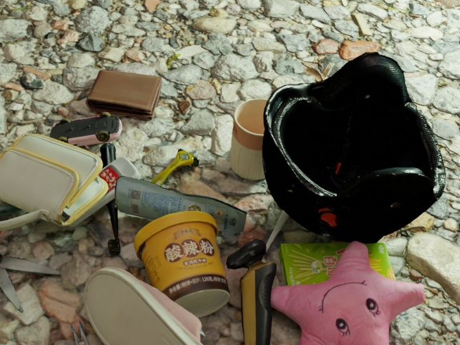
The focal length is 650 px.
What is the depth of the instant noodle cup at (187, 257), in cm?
87.1
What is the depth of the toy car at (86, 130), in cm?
108.2
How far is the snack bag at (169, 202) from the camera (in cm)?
93.4
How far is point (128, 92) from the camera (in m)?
1.14
